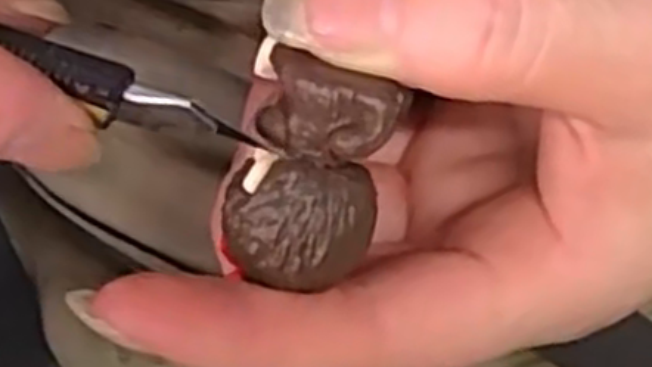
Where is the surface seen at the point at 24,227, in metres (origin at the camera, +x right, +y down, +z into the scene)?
(-0.086, 0.013, 0.303)

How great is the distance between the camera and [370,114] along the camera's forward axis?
163mm

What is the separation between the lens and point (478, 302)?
0.574ft

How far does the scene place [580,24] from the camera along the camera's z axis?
16.5 cm

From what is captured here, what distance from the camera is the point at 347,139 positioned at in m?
0.162

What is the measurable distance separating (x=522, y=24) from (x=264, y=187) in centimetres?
4.7

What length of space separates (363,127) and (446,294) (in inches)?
1.29

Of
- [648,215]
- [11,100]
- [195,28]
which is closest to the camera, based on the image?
[11,100]

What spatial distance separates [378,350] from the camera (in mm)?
172

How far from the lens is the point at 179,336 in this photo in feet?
0.537

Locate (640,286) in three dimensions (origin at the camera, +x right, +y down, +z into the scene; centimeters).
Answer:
(5.4, 1.8, 18.2)

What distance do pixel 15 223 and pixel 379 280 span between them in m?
0.159

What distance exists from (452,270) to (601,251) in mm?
26

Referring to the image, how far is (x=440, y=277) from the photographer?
17.6cm

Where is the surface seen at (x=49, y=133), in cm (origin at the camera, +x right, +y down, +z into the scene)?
(-4.3, -0.8, 16.6)

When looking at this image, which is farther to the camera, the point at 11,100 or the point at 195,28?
the point at 195,28

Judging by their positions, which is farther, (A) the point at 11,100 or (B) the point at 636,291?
(B) the point at 636,291

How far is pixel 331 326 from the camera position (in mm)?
170

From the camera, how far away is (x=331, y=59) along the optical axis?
166mm

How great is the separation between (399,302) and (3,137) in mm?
68

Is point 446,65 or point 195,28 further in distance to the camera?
point 195,28

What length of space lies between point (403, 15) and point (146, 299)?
0.059 meters

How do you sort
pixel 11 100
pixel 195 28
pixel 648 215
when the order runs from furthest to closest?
pixel 195 28 > pixel 648 215 > pixel 11 100
